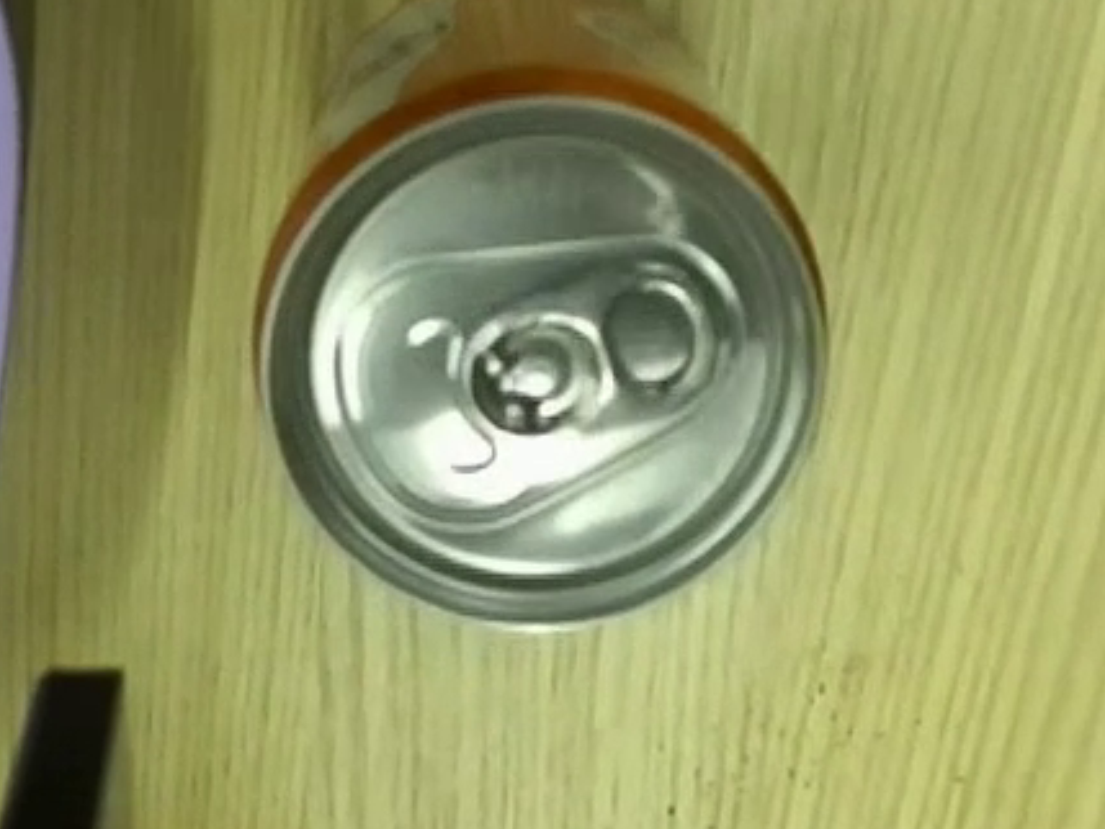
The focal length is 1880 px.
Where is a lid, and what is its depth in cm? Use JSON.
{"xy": [544, 333], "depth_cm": 17.9}
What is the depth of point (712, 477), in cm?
18.4
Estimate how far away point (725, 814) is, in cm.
31.5
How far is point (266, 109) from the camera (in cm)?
27.8
